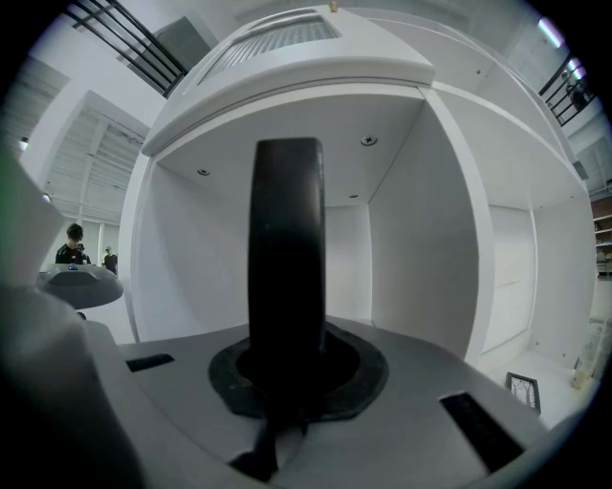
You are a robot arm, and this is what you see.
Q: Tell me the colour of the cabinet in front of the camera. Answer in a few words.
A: White
Q: In this picture, how far from the camera is the open shelf @ (421, 287)? No need to be exact. Spell it out.
A: ninety-eight millimetres
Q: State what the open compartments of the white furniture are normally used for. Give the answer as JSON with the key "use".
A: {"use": "storing or displaying items"}
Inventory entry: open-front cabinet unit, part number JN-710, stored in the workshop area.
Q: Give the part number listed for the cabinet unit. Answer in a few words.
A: JN-710
Q: How much distance separates the camera from the spot at (218, 273)? No need to be exact. Spell it out.
A: two hundred twelve millimetres
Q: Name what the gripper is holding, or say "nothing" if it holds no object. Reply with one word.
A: nothing
Q: Compute the depth of the spot at (229, 138) in camera coordinates. No need to be exact. Spell it out.
A: one hundred two millimetres
